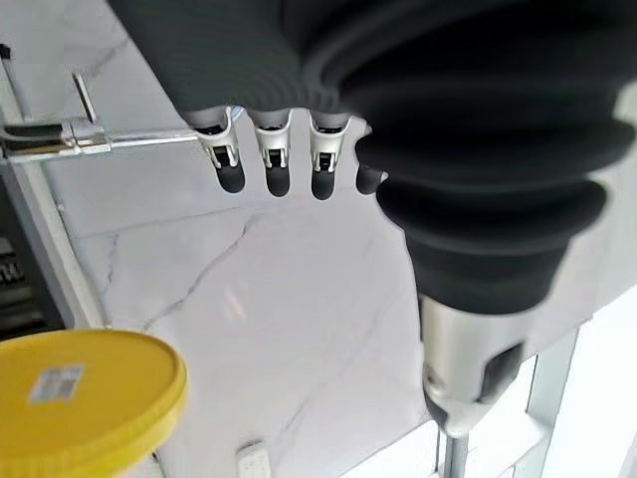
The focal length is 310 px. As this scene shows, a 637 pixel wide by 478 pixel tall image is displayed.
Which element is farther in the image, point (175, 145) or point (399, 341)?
point (399, 341)

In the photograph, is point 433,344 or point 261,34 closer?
point 261,34

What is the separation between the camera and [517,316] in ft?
0.220

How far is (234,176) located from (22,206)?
0.320m

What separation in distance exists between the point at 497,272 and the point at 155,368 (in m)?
0.294

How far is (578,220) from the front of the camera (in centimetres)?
5.4

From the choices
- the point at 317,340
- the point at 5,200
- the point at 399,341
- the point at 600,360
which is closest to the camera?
the point at 5,200

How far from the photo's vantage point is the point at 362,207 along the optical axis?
2.367ft

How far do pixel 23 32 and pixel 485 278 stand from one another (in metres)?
0.616

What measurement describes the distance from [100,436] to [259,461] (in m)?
0.670

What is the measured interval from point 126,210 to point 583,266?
5.020 ft

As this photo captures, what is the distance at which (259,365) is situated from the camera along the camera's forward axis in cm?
69.7

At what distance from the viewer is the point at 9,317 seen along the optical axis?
33.1cm

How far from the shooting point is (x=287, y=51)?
62mm

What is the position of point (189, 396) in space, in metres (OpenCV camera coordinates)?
(-0.276, 0.294, 0.635)

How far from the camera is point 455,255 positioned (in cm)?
6.2

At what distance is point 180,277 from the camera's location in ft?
1.860

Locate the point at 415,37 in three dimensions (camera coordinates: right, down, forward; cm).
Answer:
(1.5, -3.5, 5.0)

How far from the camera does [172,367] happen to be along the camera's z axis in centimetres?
27.5

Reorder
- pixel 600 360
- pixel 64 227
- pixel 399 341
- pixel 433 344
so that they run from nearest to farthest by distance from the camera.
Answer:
pixel 433 344 → pixel 64 227 → pixel 399 341 → pixel 600 360

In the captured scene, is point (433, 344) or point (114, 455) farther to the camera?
point (114, 455)

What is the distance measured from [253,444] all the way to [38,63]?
821 mm

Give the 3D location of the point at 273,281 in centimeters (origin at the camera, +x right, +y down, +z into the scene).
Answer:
(-10.9, 5.8, 66.0)
